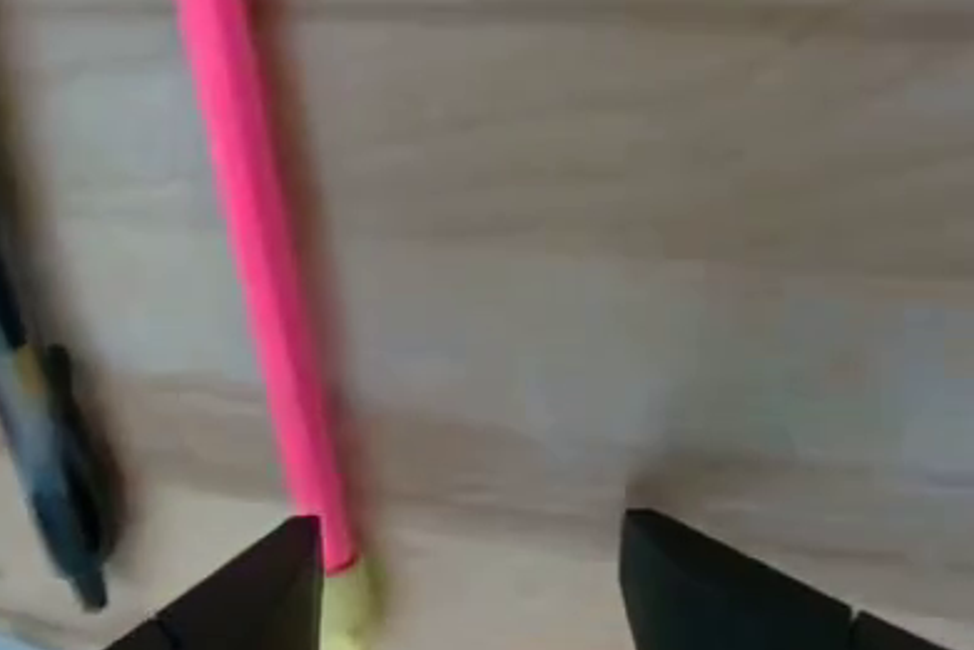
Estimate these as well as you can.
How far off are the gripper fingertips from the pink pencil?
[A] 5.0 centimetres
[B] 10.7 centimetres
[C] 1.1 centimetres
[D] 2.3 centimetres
[D]
